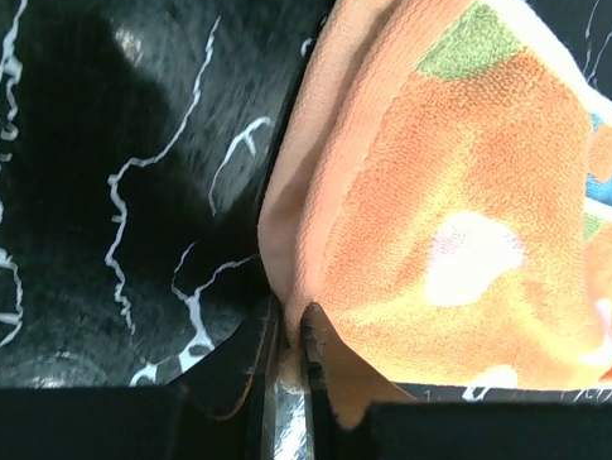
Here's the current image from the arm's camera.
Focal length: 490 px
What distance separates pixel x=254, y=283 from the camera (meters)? around 0.145 meters
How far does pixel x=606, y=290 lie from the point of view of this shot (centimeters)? around 24.5 centimeters
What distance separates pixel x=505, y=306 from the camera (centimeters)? around 19.3 centimeters
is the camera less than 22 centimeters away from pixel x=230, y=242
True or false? true
